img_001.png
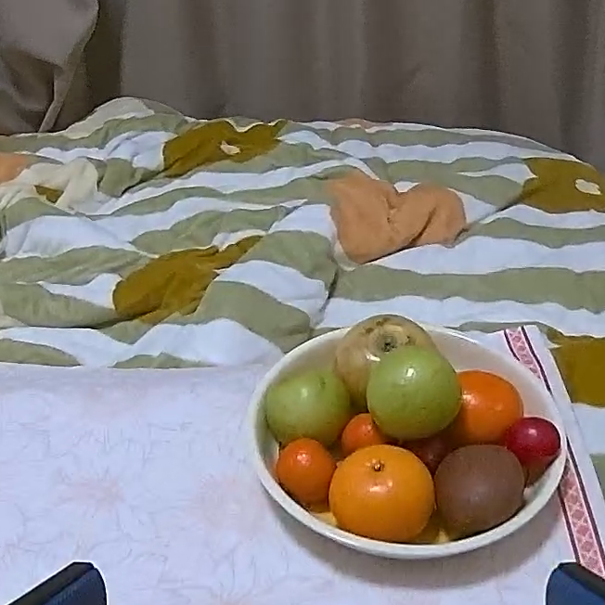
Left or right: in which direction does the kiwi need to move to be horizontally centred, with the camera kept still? Left
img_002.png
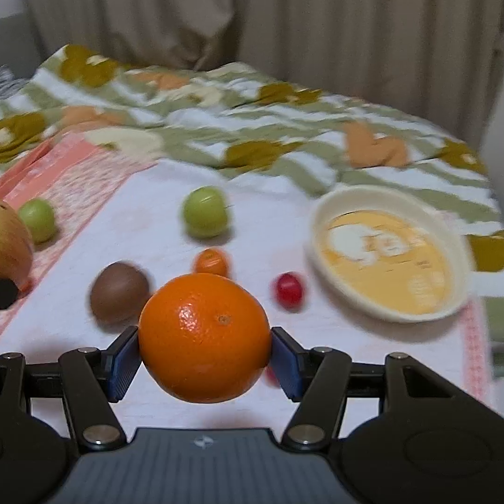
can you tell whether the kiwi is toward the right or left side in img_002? Left
